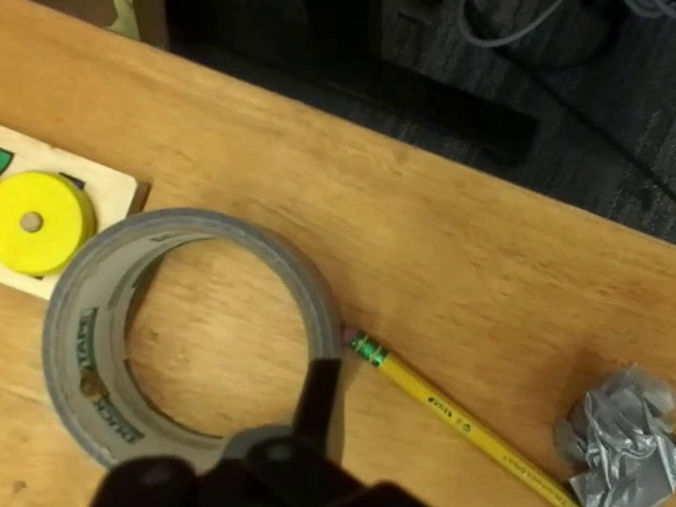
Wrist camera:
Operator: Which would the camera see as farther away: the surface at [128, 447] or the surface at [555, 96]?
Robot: the surface at [555, 96]
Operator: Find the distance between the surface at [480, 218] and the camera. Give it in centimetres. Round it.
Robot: 26 centimetres
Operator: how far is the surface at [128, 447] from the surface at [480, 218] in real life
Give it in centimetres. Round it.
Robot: 15 centimetres
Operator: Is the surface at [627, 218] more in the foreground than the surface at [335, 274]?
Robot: no
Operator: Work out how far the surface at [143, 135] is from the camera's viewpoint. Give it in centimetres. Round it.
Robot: 27 centimetres
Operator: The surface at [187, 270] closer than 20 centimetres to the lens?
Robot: no
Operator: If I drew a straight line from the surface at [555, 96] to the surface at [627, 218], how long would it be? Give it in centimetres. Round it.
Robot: 24 centimetres
